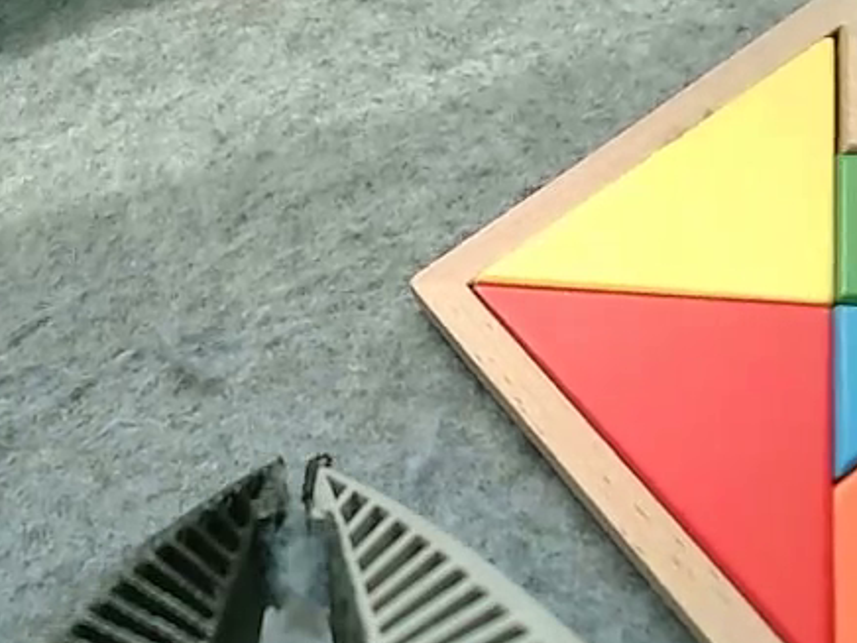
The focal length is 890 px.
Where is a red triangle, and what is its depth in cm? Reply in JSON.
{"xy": [704, 392], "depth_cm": 16.5}
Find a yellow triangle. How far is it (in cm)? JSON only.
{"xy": [726, 211], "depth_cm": 18.1}
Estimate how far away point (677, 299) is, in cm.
17.5
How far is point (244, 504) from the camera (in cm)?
12.3
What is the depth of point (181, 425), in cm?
20.2
